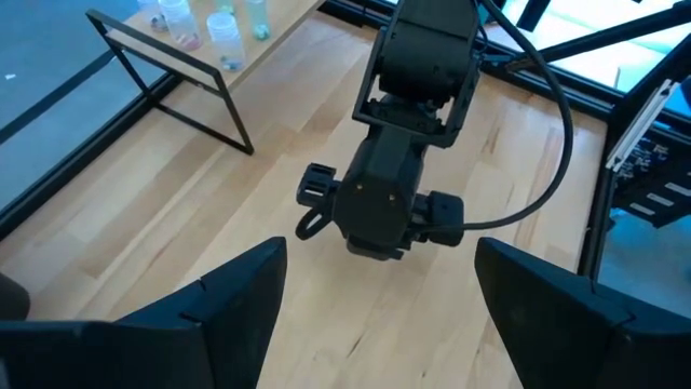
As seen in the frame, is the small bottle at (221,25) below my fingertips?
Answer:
No.
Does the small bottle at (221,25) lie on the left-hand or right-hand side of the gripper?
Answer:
Left.
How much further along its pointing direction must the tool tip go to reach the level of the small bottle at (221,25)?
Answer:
Approx. 34.4 cm.
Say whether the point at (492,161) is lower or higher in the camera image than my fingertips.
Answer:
Higher.
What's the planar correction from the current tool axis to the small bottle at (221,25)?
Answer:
15.7 cm to the left, then 10.6 cm up.
